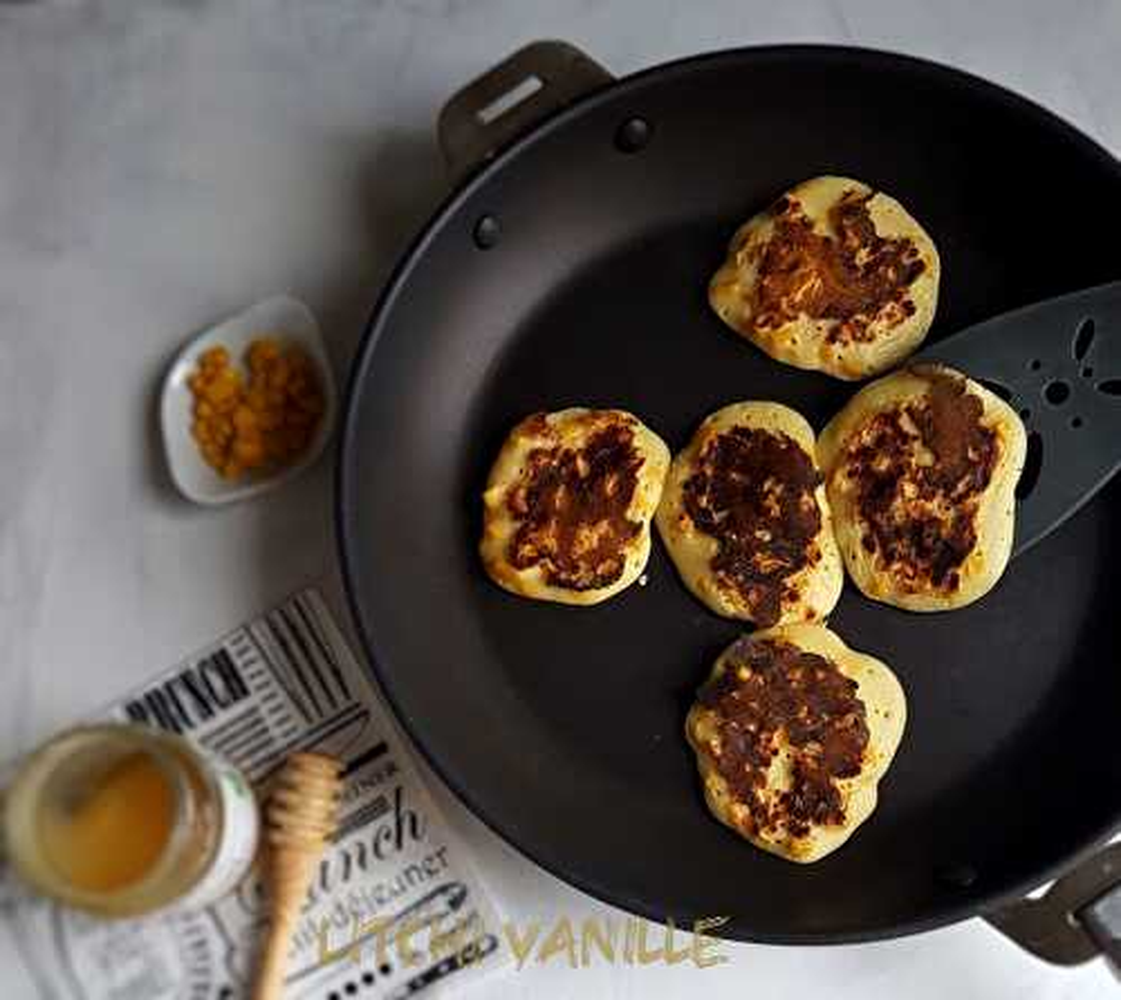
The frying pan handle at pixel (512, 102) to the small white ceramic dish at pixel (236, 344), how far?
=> ~12.5 cm
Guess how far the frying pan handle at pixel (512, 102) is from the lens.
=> ~74.7 cm
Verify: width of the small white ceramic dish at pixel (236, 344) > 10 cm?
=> No
